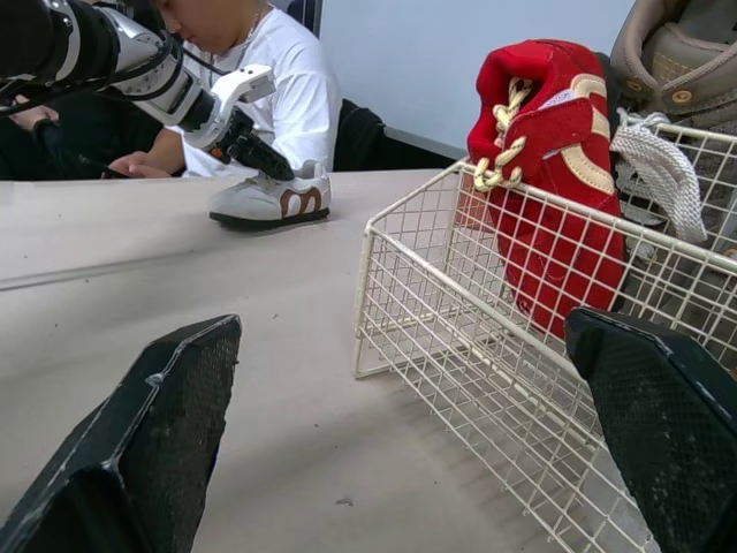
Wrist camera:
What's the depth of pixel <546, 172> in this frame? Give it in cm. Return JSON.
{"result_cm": 22.6}

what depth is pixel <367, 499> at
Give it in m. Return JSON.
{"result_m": 0.224}

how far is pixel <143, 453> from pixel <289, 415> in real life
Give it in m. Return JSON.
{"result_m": 0.215}

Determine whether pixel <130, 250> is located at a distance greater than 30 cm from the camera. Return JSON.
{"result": true}

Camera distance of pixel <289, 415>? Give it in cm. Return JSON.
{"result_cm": 26.7}

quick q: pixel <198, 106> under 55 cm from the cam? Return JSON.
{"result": true}

